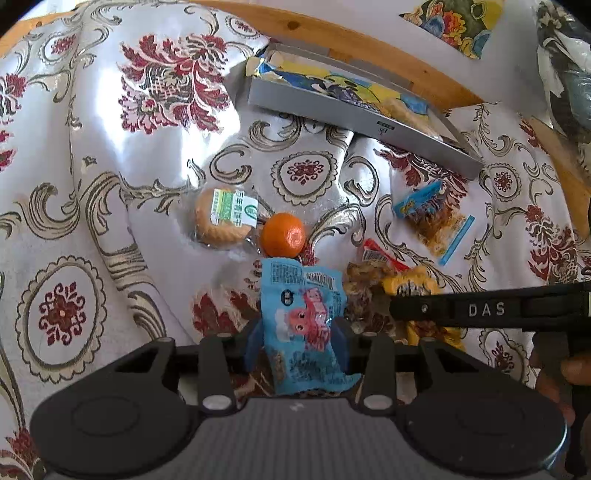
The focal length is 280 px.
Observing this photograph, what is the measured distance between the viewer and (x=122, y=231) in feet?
0.444

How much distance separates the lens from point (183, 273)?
0.569 ft

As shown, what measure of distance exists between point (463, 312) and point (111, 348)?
0.195 metres

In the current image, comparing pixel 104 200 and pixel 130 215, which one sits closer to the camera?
pixel 104 200

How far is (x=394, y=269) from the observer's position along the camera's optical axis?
23.9 centimetres

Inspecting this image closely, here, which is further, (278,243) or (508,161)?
(508,161)

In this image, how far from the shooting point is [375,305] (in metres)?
0.212

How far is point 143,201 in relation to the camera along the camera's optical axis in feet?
0.616

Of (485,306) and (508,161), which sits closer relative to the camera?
(485,306)

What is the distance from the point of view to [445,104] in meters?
0.485

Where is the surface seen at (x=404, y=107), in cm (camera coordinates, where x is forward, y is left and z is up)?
(37.2, -17.1, 24.1)

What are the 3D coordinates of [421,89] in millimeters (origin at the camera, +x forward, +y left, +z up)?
(467, -266, 360)

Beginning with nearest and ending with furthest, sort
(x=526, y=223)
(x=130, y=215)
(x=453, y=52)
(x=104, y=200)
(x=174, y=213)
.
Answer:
(x=104, y=200), (x=130, y=215), (x=174, y=213), (x=526, y=223), (x=453, y=52)

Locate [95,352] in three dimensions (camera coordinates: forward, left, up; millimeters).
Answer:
(118, 116, -55)

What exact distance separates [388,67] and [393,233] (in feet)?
1.311

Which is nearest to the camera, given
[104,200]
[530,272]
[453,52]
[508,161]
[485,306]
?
[485,306]

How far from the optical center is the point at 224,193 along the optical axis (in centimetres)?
20.5

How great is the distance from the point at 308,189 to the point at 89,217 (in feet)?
0.601

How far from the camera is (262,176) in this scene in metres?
0.251

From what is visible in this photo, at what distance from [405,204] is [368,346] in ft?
0.748

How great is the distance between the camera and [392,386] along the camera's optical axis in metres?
0.066

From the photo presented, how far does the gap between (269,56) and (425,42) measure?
1.242ft

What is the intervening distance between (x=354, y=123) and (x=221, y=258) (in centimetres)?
22.9
